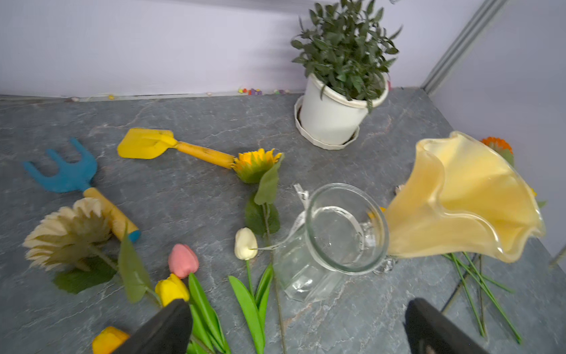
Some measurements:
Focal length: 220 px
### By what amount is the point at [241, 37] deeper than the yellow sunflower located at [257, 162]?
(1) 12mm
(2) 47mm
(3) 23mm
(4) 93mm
(4)

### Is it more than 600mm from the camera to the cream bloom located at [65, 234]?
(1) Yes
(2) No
(2)

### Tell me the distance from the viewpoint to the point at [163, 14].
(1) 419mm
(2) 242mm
(1)

